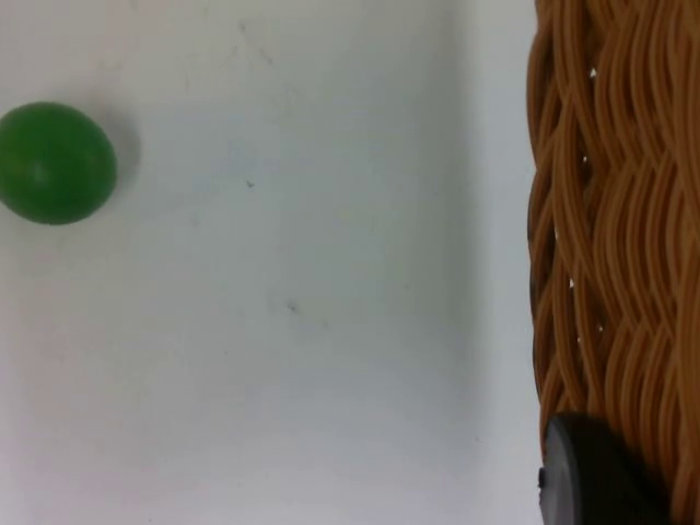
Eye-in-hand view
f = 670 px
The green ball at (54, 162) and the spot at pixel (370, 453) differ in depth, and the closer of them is the green ball at (54, 162).
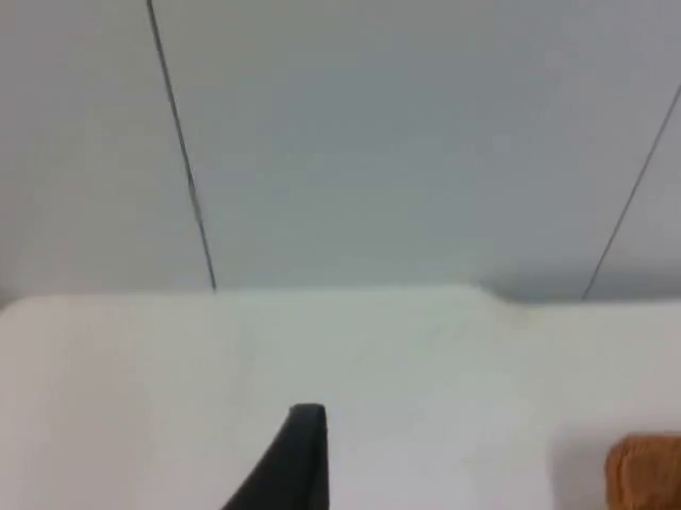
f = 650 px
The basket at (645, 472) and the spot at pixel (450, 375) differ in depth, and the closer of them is the basket at (645, 472).
